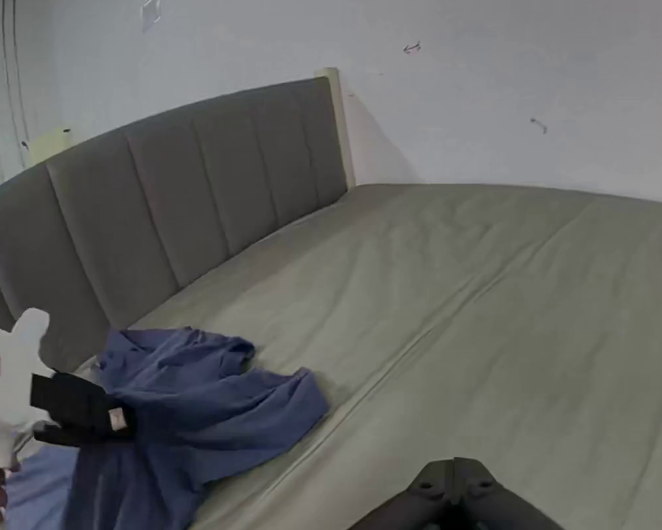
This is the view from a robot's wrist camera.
hey which is further back, pixel <283, 60> or pixel <187, 176>
(A) pixel <283, 60>
(B) pixel <187, 176>
A

how far apart pixel <210, 278> and pixel <187, 176>
(A) 512 mm
(B) 333 mm
(C) 217 mm
C

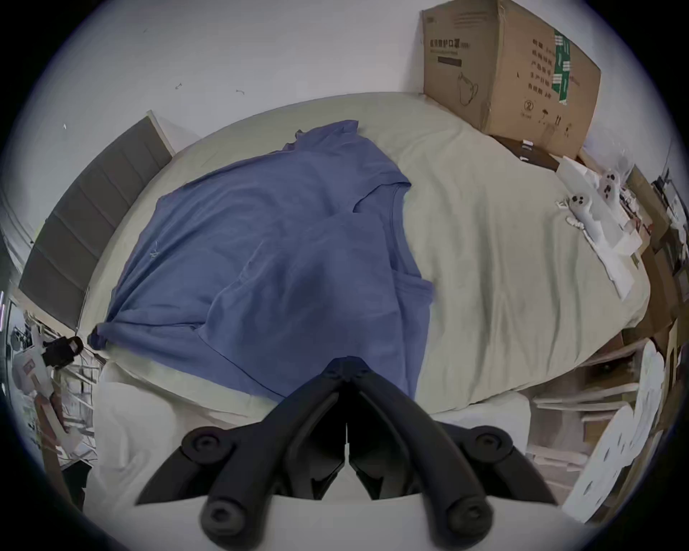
hey which is further back, pixel <247, 109> or pixel <313, 185>
(A) pixel <313, 185>
(B) pixel <247, 109>
B

how far apart pixel <313, 185> and pixel <407, 335>
(A) 271 mm
(B) 437 mm
A

